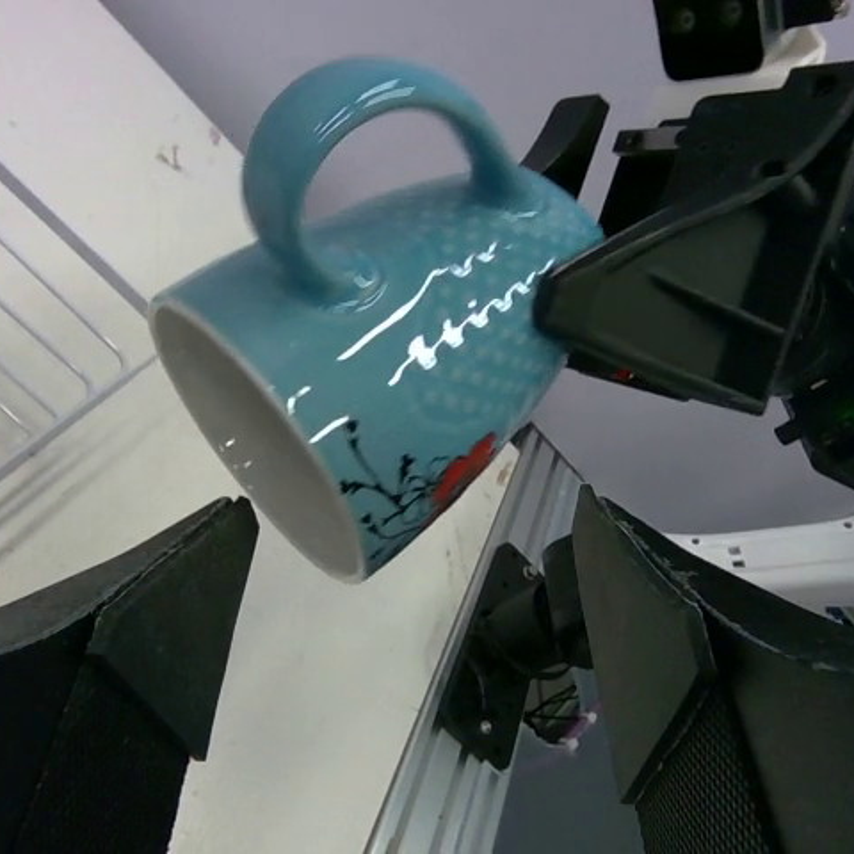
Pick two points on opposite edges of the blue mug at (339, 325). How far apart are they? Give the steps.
Actual span ≈ 10.6 cm
Opposite edges: (216, 451), (508, 154)
Apparent span = sqrt((508 - 216)^2 + (451 - 154)^2) = 417 px
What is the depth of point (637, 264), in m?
0.17
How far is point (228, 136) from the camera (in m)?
0.74
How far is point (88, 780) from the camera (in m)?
0.08
